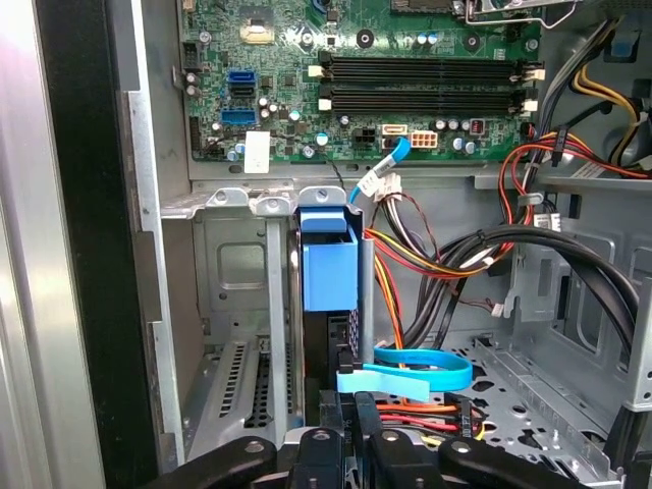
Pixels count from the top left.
> Does the camera see the spot at pixel column 153, row 80 from a shorter distance than the disk seen at column 328, row 267?
No
> In this picture, how far from the camera is the spot at pixel column 255, row 165? Report lengths in inches. Number only.
8.6
> Does the spot at pixel column 380, row 165 or the spot at pixel column 120, row 457 sit farther from the camera?
spot at pixel column 380, row 165
> Compute the depth of the spot at pixel column 330, row 198 in camera coordinates. Report lengths in inches. Number only.
5.8
> how far is it the disk seen at column 328, row 267 to the spot at pixel column 153, row 80
Report lengths in inches. Number only.
5.5
> Distance of the spot at pixel column 374, row 126 from the lens? Report lengths in inches. Number only.
11.0
> What's the camera's distance to the spot at pixel column 25, row 299? Report lengths in inches. Number only.
11.7
